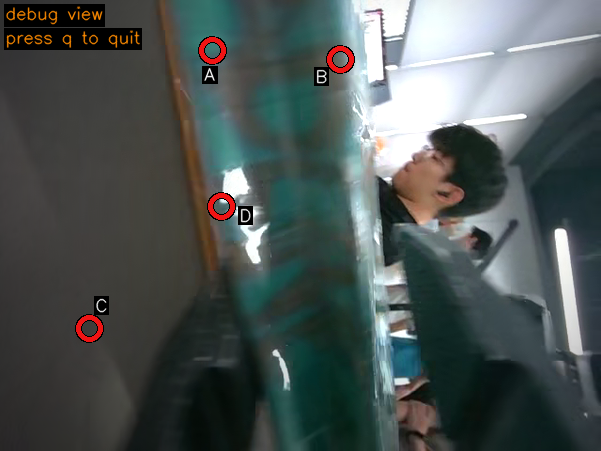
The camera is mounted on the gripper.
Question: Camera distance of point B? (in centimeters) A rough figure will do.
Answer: 6 cm.

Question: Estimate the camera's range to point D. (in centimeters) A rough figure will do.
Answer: 7 cm.

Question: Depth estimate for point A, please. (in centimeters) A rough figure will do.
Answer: 6 cm.

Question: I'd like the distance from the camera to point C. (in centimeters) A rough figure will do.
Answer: 9 cm.

